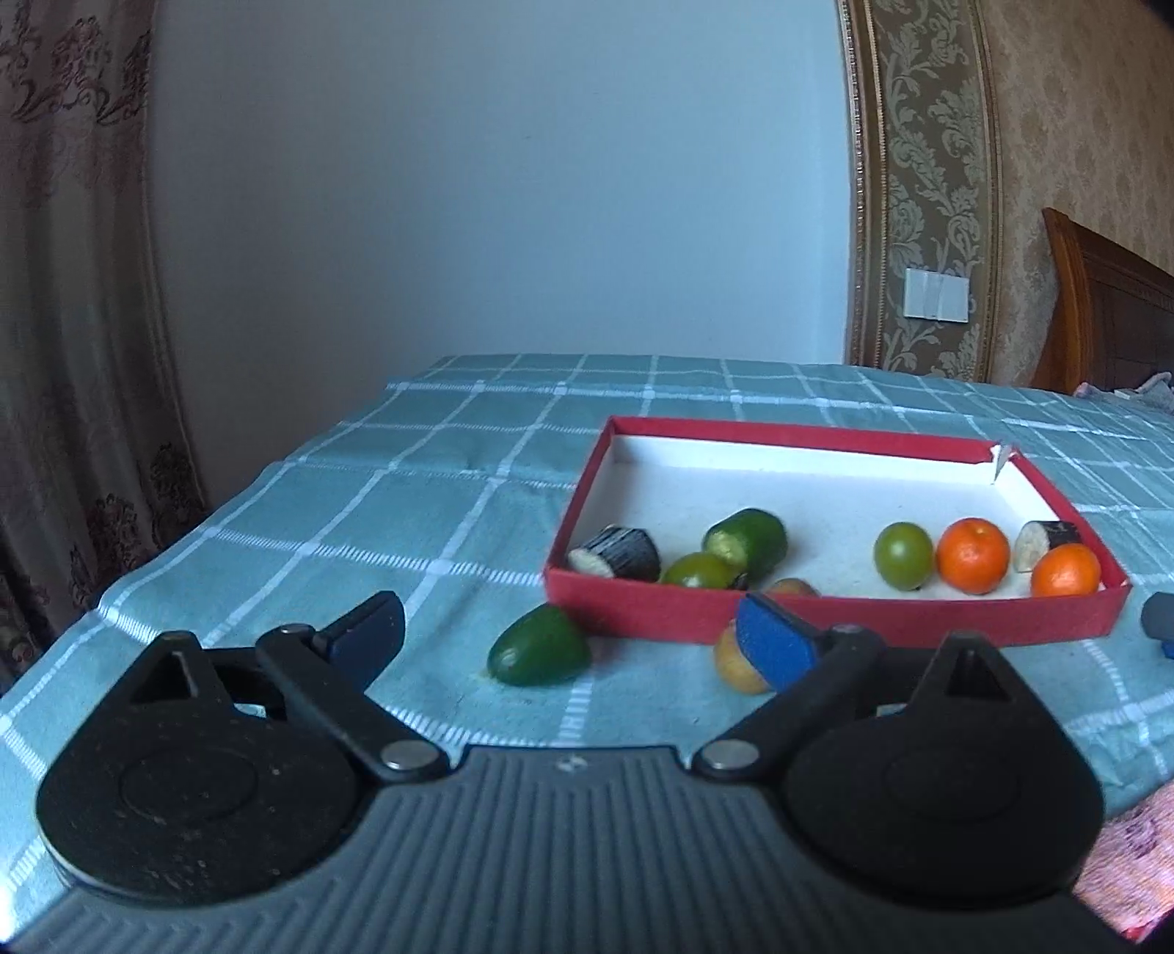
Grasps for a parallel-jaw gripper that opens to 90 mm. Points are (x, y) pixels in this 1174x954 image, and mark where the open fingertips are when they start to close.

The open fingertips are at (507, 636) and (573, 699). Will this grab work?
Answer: Yes

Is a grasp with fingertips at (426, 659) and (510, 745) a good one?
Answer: No

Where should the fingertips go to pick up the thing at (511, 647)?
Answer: [[489, 640], [609, 683]]

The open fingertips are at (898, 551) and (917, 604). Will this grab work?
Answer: Yes

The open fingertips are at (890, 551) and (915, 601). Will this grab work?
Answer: Yes

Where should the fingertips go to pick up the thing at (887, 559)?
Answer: [[868, 551], [933, 598]]

